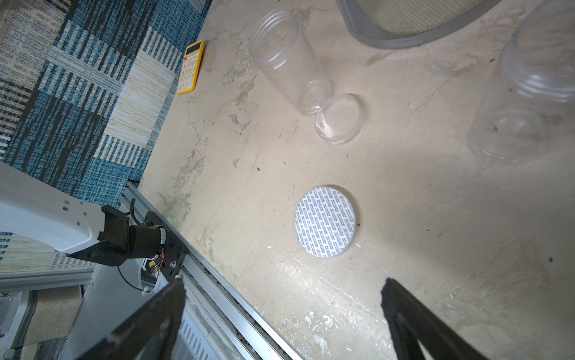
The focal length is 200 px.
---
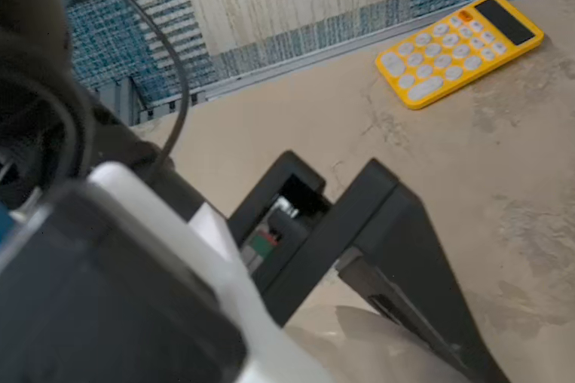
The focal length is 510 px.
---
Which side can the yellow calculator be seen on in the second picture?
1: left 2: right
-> 2
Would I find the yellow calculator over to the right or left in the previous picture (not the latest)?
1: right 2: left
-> 2
